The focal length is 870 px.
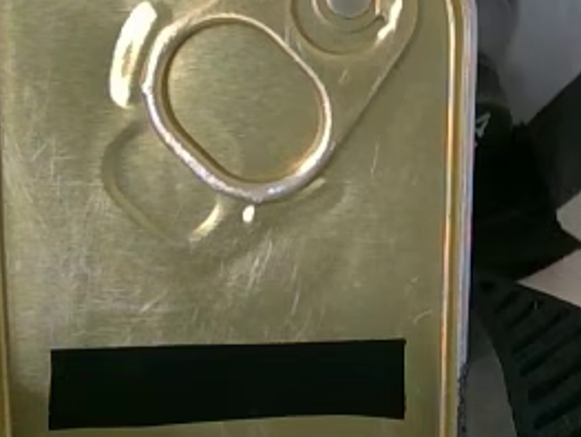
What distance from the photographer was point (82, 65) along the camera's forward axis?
0.307ft

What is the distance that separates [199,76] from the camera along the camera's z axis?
94 mm

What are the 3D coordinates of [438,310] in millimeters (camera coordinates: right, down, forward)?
(17, 10, 98)

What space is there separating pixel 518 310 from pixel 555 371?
0.52 inches

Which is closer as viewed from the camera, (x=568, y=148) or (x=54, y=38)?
(x=54, y=38)

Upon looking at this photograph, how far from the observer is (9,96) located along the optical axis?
93mm

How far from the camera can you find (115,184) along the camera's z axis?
0.095 m

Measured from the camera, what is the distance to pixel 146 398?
3.82 inches

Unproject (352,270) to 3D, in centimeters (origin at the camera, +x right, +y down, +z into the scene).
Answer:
(0.7, 0.6, 9.7)

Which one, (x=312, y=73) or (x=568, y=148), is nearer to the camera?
(x=312, y=73)

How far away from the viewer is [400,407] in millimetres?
99

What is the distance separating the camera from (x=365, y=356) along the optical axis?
0.098 metres

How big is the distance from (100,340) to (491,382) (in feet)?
0.141

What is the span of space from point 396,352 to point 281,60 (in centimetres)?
3.5

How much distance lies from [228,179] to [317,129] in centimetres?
1.1

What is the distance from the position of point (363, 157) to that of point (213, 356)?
1.09 inches

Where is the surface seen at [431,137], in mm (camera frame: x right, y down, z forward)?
(16, -9, 96)

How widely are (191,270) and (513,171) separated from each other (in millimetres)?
191

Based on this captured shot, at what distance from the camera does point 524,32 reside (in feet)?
0.875

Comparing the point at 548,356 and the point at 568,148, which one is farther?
the point at 568,148

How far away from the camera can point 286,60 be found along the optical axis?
9.5 centimetres
